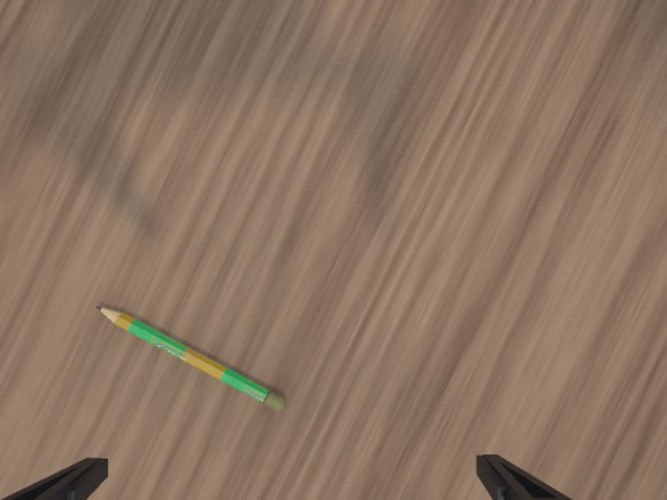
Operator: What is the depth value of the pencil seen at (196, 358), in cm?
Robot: 23.7 centimeters
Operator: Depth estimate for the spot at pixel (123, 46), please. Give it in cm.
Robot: 24.0 centimeters
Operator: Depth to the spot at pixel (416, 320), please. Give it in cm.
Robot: 24.7 centimeters
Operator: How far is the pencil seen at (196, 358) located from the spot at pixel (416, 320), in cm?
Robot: 11.1 centimeters
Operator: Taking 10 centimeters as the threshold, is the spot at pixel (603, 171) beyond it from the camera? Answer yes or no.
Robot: Yes
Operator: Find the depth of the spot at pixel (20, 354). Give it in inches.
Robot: 9.5 inches
